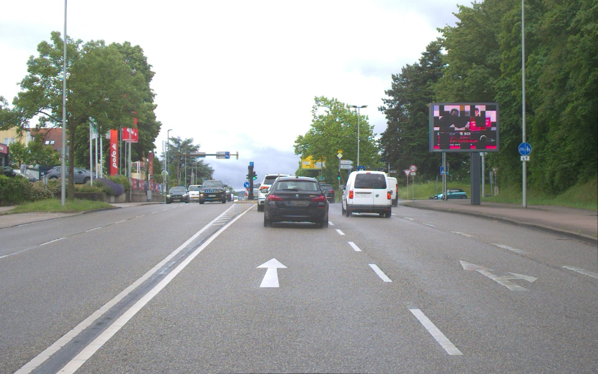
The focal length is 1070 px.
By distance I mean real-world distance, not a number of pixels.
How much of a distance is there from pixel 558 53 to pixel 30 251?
4044 cm

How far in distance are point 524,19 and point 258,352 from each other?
2023 inches

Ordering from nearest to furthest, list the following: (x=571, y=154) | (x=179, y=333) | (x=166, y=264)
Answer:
1. (x=179, y=333)
2. (x=166, y=264)
3. (x=571, y=154)

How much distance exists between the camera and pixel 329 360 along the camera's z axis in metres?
8.79

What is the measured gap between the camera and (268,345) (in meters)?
9.59

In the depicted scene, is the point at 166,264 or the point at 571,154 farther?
the point at 571,154

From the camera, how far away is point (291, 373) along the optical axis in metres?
8.24

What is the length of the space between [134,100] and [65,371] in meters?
45.5

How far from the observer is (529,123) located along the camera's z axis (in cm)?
6658

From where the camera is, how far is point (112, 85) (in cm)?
5402

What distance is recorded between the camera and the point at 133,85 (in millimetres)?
52704

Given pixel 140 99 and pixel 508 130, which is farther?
pixel 508 130

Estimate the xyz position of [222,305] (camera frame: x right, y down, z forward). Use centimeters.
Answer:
(-86, 140, 1231)

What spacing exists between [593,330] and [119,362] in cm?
494

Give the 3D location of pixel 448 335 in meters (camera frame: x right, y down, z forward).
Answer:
(1.46, 1.46, 10.28)

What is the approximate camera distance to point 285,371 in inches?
330

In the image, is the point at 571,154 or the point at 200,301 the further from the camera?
the point at 571,154

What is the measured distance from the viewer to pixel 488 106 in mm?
60487

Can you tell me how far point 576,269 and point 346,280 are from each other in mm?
4647

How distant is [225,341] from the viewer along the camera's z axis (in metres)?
9.77

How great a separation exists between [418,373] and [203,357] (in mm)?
1782

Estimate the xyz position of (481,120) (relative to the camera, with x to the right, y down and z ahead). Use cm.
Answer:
(1044, -355, 6054)

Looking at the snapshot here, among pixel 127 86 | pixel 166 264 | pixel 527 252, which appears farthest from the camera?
pixel 127 86
